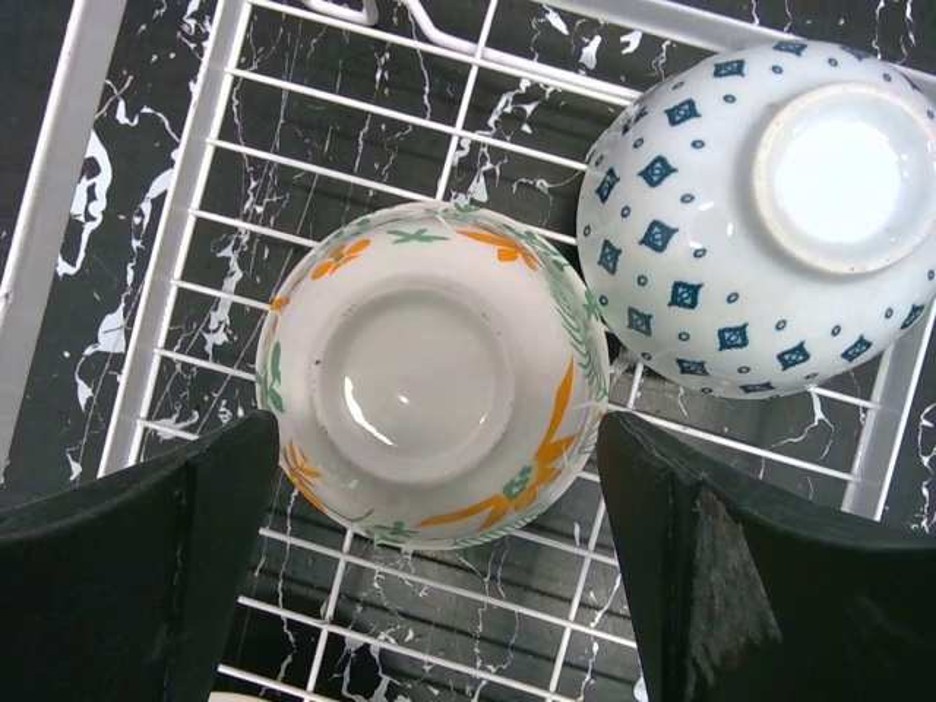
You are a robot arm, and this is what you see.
The gap from the gripper tips to the blue-dotted bowl at pixel (758, 196) is around ninety-nine millimetres.
Taken left-right from the claw, the orange-floral bowl at pixel (433, 372) is located one millimetre to the left.
The axial distance from the jaws to the orange-floral bowl at pixel (433, 372) is ten millimetres.
